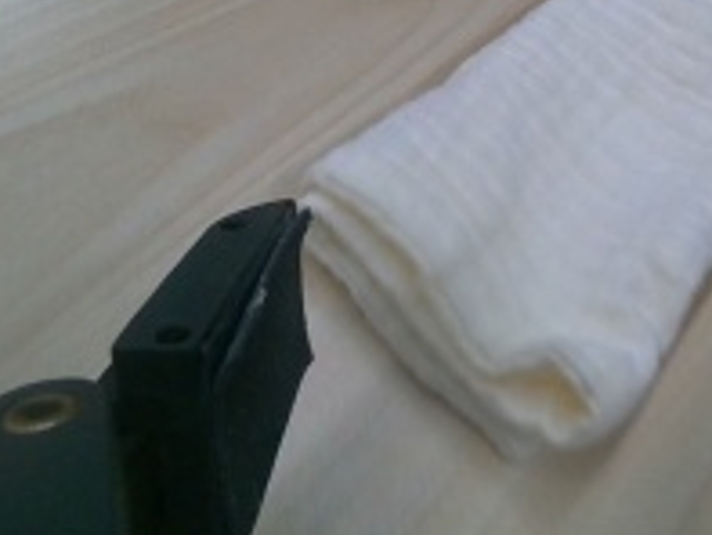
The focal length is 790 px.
Input: In this picture, how far from the camera is the surface at (52, 370) (inches)?
Output: Around 6.0 inches.
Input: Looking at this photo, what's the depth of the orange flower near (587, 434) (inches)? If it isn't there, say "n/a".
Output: n/a
Input: Locate the cloth and estimate the distance from the camera (inches). If it isn't there, say "n/a".
Output: (601, 168), 6.9 inches
Input: Would the surface at (504, 251) be more than 14 inches from the camera in this shot? Answer yes or no.
Output: No.
